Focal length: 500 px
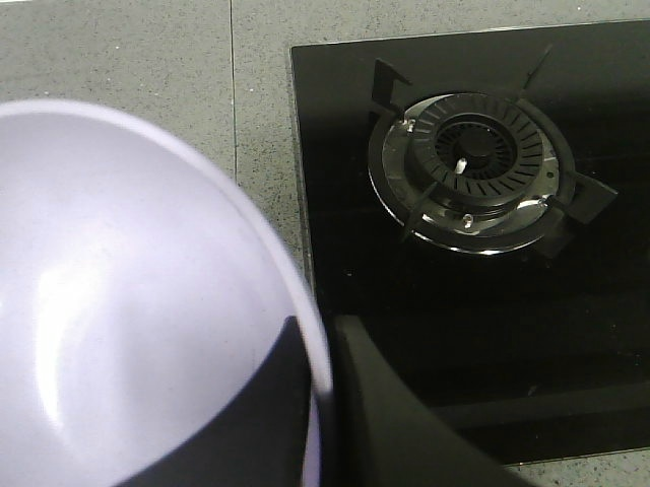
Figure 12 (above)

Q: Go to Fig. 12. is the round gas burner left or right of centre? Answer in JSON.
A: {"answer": "right"}
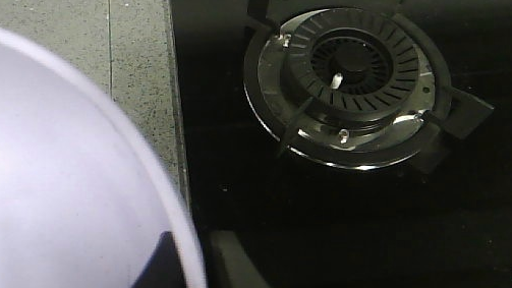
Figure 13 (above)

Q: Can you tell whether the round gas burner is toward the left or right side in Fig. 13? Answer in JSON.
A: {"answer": "right"}
